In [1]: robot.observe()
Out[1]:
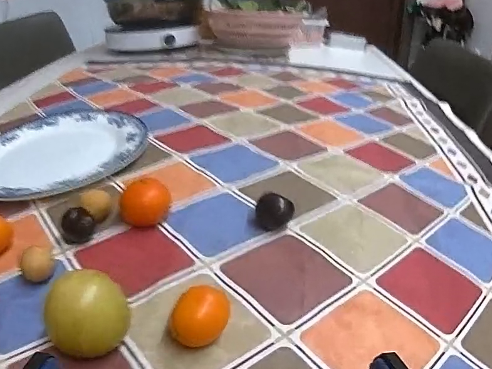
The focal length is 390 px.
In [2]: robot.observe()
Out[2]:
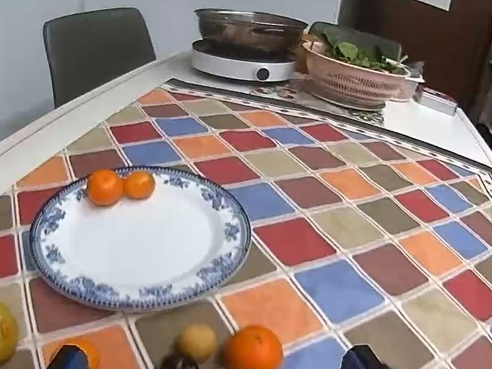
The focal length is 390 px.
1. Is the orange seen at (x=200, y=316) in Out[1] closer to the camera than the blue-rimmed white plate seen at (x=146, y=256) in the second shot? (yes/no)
yes
